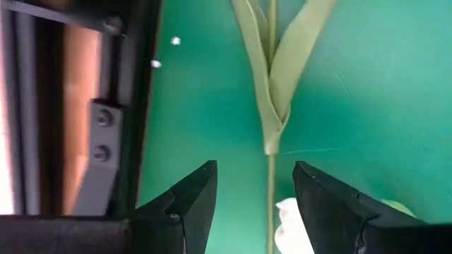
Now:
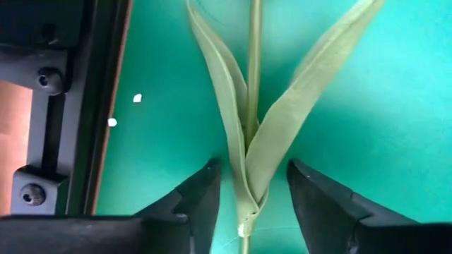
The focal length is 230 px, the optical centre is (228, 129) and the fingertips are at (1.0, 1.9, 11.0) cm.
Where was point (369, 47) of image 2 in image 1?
out of view
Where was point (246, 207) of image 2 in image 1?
[271, 125]
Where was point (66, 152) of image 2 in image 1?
[125, 87]
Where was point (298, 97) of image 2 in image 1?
[309, 19]
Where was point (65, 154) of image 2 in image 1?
[124, 89]
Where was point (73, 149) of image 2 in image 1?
[131, 84]
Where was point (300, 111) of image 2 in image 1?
[311, 29]
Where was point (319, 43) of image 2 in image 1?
out of view
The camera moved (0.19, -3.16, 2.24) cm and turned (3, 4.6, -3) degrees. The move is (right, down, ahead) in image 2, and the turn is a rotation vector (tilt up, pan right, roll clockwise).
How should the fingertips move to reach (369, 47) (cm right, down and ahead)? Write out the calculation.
Same point in image 1: out of view, so can't triangulate
Depth by eye ~ 9.3 cm
Right of the camera = (x - centre x) * depth / focal length = (369 - 228) * 9.3 / 230 = 5.7 cm
Down from the camera = (y - centre y) * depth / focal length = (47 - 129) * 9.3 / 230 = -3.3 cm
From the fingertips = (right, down, depth) - fingertips = (5.7, -3.3, 9.3) - (1.0, 1.9, 11.0) = (4.7, -5.2, -1.7) cm
Between the fingers? no
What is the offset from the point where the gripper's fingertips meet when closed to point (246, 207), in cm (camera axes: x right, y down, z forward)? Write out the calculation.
Same point in image 1: (271, 125)
Lens distortion: small
Corrected for the turn = (271, 125) rotated by (-3, -4.6, 3) degrees = (252, 139)
Shift in y = 139 - 207 = -68 px
Pixels from centre = 139 - 129 = 10 px
Depth = (focal length * move down - pixels from centre * move ahead) / shift = (230 * (-3.16) - 10 * 2.24) / (-68) = (-726.8 - 22.4) / (-68) = -749.2 / (-68) = 11.0 cm
Right of the camera = (x - centre x) * depth / focal length = (246 - 228) * 11.0 / 230 = 0.9 cm
Down from the camera = (y - centre y) * depth / focal length = (207 - 129) * 11.0 / 230 = 3.7 cm
From the fingertips = (right, down, depth) - fingertips = (0.9, 3.7, 11.0) - (1.0, 1.9, 11.0) = (-0.1, 1.8, 0.0) cm
Between the fingers? maybe
